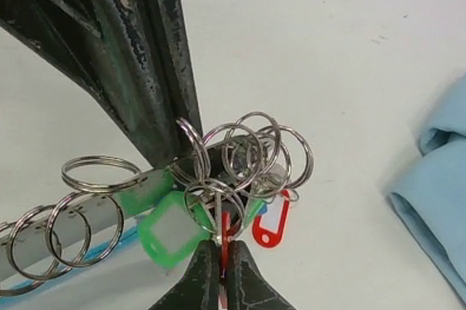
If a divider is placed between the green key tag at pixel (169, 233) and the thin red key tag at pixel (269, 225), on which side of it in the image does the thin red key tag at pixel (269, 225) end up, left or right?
right
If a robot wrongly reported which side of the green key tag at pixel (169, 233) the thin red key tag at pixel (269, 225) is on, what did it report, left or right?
left
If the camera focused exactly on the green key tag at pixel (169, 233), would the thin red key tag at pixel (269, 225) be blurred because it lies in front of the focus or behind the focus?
behind the focus
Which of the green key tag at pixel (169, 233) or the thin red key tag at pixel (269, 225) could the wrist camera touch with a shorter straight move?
the green key tag
